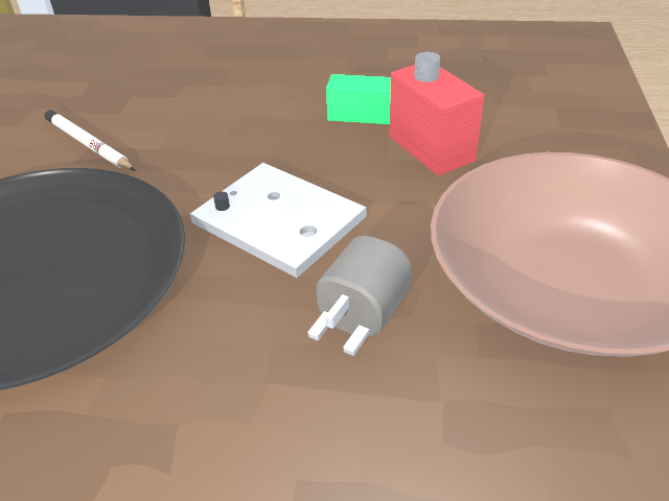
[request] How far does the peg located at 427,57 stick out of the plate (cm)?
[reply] approximately 1.5cm
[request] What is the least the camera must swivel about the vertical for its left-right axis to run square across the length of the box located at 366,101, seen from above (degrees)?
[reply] approximately 78°
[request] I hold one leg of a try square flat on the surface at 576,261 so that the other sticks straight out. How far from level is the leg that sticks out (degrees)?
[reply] approximately 90°
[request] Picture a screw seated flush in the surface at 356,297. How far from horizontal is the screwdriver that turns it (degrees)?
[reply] approximately 0°
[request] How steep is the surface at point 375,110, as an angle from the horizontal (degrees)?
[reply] approximately 90°
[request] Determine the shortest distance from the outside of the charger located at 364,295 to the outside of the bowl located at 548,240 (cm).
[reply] approximately 1.5cm
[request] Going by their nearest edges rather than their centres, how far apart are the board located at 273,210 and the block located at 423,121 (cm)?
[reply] approximately 7.0cm
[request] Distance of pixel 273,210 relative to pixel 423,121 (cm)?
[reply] approximately 12.6cm
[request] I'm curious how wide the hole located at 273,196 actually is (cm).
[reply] approximately 0.9cm
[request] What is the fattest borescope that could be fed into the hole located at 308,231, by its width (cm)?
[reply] approximately 1.1cm
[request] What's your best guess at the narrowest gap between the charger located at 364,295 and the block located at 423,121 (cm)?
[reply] approximately 12.3cm
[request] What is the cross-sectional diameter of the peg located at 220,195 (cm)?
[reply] approximately 1.0cm
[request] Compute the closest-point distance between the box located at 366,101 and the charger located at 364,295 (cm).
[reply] approximately 18.0cm
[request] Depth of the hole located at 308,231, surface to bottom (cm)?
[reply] approximately 0.5cm
